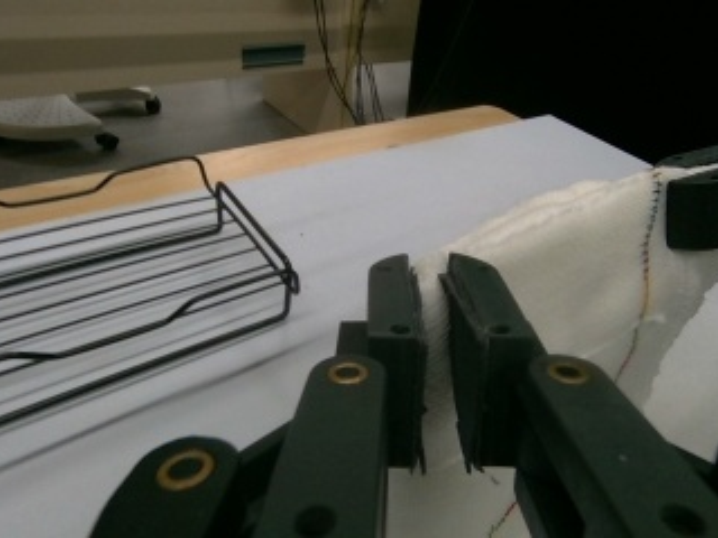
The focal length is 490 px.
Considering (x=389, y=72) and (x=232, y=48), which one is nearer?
(x=232, y=48)

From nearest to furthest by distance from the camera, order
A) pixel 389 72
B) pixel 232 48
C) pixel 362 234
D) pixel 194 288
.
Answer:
pixel 194 288, pixel 362 234, pixel 232 48, pixel 389 72

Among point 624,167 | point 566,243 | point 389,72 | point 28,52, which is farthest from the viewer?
point 389,72

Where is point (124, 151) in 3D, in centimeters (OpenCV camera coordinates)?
(-80.0, -40.3, 169.4)

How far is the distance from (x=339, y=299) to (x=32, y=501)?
0.19m

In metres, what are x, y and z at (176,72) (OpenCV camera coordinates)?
(-0.511, -0.551, 1.383)

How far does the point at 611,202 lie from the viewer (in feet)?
0.43

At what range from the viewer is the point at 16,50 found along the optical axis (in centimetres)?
115.1

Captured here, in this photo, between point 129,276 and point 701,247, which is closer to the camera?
point 701,247

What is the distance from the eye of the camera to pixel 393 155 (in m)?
0.52

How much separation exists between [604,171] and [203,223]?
1.462ft

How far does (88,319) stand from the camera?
298mm

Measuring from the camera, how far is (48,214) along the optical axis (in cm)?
40.1

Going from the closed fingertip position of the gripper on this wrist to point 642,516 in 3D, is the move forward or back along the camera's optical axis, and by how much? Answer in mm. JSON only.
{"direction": "back", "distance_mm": 69}

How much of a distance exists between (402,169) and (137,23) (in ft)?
3.64

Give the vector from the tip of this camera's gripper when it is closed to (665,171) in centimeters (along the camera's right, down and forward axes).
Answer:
(8.3, -3.9, 3.8)

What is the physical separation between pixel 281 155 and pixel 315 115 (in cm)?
145.9

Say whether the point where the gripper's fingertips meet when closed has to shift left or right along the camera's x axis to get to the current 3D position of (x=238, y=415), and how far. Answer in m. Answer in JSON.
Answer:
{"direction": "left", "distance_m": 0.077}

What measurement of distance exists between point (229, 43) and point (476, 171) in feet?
3.83

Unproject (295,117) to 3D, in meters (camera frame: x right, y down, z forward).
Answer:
(-0.263, -0.628, 2.032)

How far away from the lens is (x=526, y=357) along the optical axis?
73 millimetres

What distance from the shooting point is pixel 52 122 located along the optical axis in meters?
1.57

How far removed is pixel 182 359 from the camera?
0.28 metres

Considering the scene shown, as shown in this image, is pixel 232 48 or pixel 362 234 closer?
pixel 362 234

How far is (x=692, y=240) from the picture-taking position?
0.14 meters

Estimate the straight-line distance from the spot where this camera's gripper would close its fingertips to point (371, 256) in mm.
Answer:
265

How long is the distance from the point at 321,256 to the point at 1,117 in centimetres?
166.1
